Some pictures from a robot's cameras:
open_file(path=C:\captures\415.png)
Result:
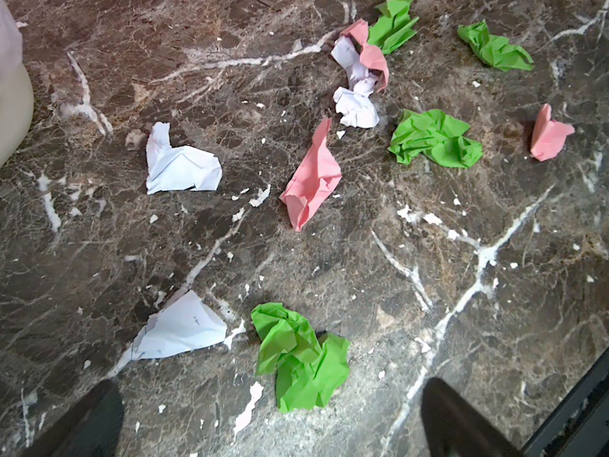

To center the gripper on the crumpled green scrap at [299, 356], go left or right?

right

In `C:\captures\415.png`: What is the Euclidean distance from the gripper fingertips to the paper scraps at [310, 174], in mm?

around 181 millimetres

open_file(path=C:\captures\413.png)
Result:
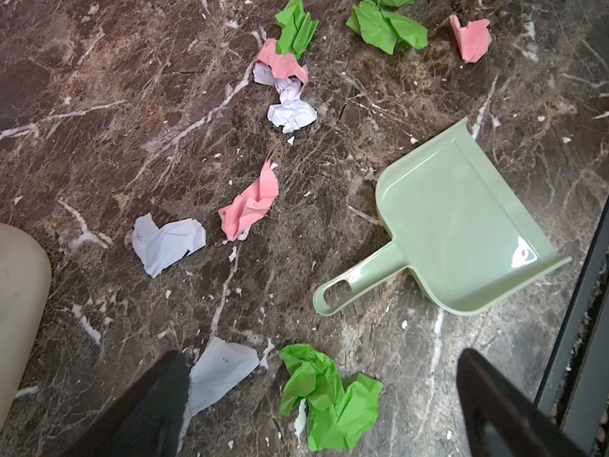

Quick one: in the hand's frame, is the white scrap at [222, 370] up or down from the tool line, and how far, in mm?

135 millimetres down

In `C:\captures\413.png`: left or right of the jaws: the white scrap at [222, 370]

left

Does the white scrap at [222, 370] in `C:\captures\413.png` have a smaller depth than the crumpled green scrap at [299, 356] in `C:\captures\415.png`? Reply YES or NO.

NO

